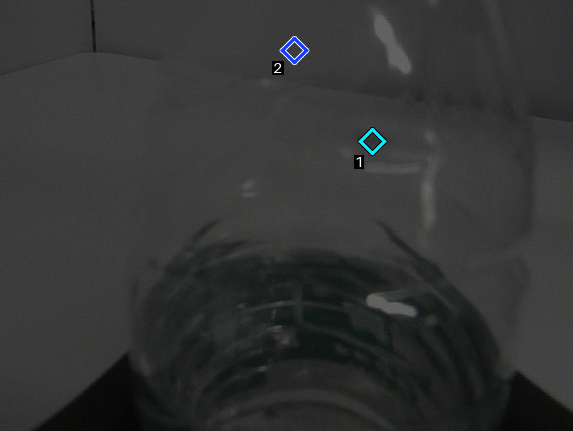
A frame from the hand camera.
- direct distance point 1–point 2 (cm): 13.5
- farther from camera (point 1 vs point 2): point 2
